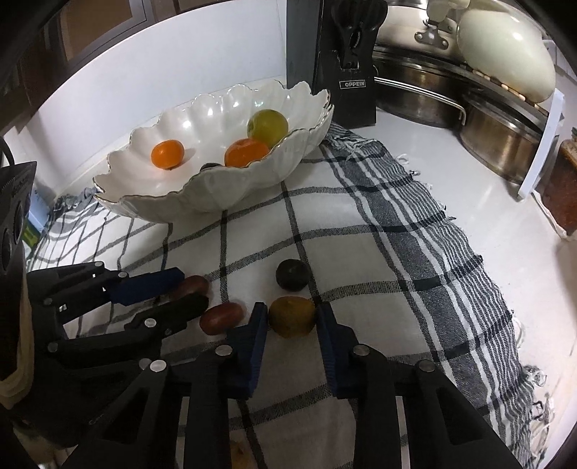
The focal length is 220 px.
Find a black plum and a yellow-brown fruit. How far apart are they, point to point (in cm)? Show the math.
Black plum: pixel (293, 275), depth ~ 14.1 cm
Yellow-brown fruit: pixel (292, 316), depth ~ 11.3 cm
Difference in the image plane ~ 1.9 cm
Depth difference = 14.1 - 11.3 = 2.8 cm
Distance = sqrt(difference in the image plane**2 + depth difference**2) = sqrt(1.9**2 + 2.8**2) = 3.4 cm
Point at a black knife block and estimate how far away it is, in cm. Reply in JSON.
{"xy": [343, 61], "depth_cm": 20.1}
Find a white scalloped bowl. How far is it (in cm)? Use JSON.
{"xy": [202, 198], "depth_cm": 14.3}
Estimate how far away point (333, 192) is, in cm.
19.8
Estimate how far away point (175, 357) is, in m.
0.12
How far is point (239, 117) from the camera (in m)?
0.29
